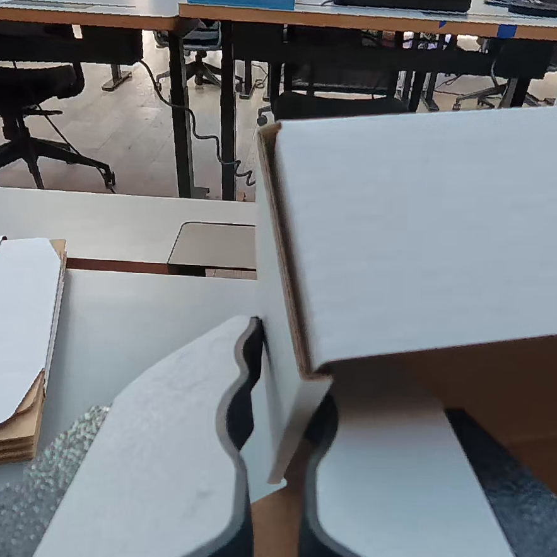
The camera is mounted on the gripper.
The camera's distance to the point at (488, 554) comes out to 6 cm.
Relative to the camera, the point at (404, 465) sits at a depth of 8 cm.
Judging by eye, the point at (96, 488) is 7 cm from the camera.
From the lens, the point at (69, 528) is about 7 cm away.
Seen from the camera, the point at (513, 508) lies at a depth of 7 cm.
